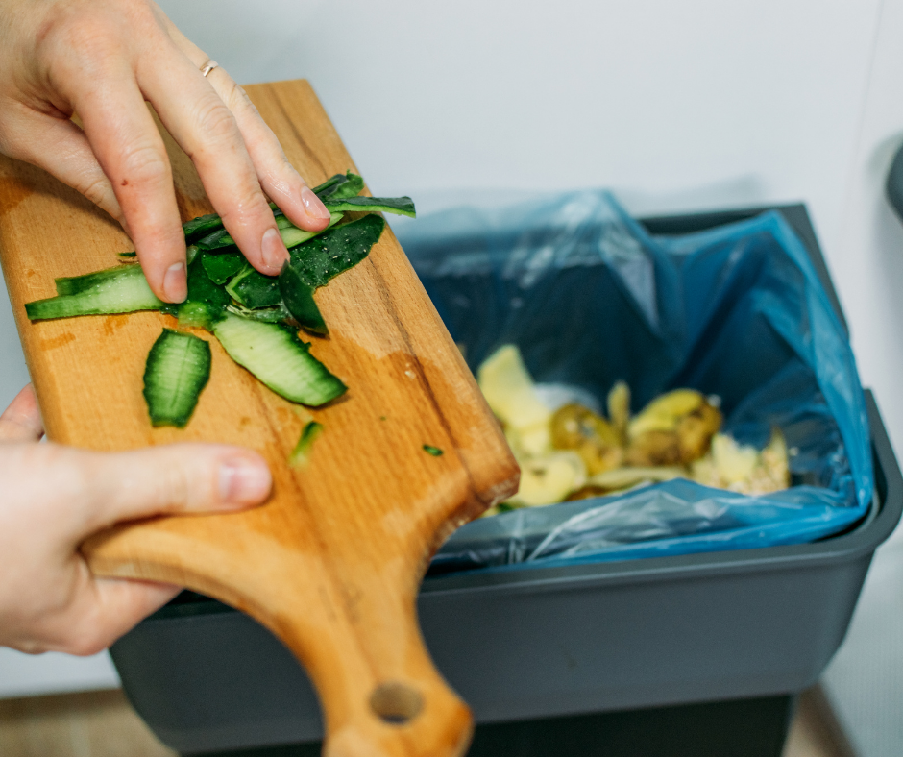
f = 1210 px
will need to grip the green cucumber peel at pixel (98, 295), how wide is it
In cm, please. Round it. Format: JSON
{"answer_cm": 2}
